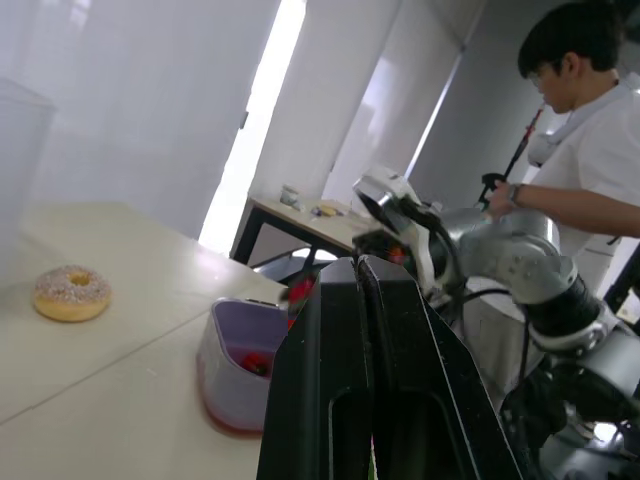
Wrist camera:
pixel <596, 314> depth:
327 mm.
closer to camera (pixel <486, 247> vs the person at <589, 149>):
Pixel <486, 247>.
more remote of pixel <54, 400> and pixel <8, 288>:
Pixel <8, 288>.
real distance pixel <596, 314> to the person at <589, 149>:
704 mm.
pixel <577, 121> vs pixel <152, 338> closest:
Pixel <152, 338>.
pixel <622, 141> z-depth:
840 mm.
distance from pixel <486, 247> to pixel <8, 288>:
508 mm.
